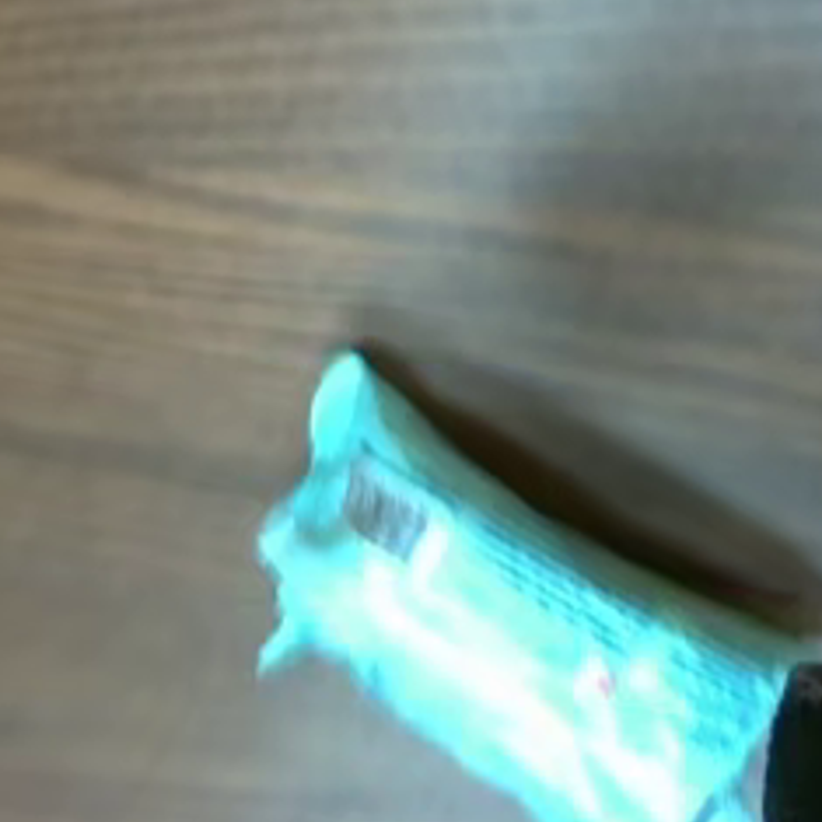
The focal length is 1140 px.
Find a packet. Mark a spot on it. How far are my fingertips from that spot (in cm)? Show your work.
Where the fingertips would meet: pixel (336, 733), depth ~ 9.5 cm
Packet: pixel (547, 659), depth ~ 23.6 cm
Forward = object depth - fingertip depth = 23.6 - 9.5 = 14.1 cm
Right of the fingertips ~ 4.4 cm
Down from the fingertips ~ 3.6 cm
Distance = sqrt(forward**2 + right**2 + down**2) = sqrt(14.1**2 + 4.4**2 + 3.6**2) = 15.2 cm
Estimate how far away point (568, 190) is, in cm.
25.0
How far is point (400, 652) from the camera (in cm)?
24.9
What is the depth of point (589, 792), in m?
0.240
